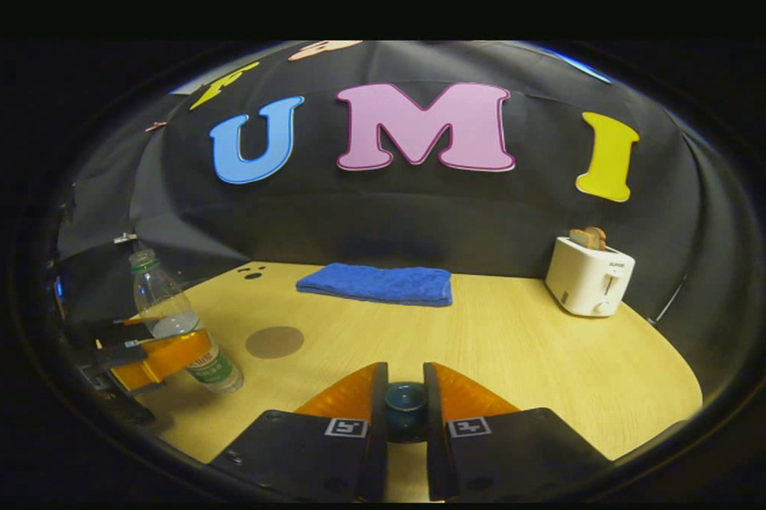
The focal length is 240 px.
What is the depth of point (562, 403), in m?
0.22
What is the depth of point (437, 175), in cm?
51.6
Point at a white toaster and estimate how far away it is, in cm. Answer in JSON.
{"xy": [590, 276], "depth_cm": 40.0}
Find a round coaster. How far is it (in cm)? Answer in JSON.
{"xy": [274, 341], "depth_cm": 35.6}
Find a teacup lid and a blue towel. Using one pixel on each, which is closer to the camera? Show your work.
Teacup lid: pixel (405, 399), depth ~ 10.6 cm
Blue towel: pixel (374, 285), depth ~ 56.1 cm
Compare the depths: 10.6 < 56.1
Closer: teacup lid
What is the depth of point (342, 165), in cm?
52.1
